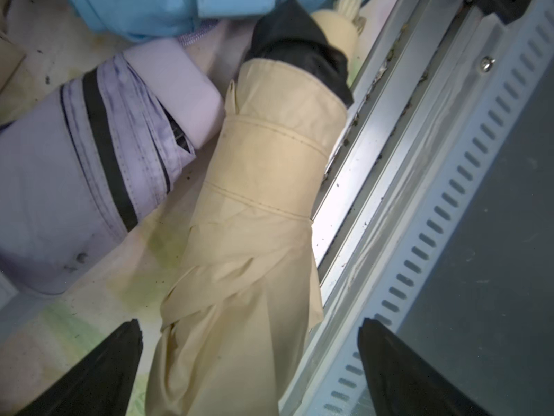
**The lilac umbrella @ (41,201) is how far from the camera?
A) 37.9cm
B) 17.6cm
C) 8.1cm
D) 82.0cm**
C) 8.1cm

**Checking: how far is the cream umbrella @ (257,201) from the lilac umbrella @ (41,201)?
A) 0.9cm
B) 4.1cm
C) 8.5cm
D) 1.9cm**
C) 8.5cm

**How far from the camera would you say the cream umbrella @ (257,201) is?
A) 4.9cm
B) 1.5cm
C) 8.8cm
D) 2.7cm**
C) 8.8cm

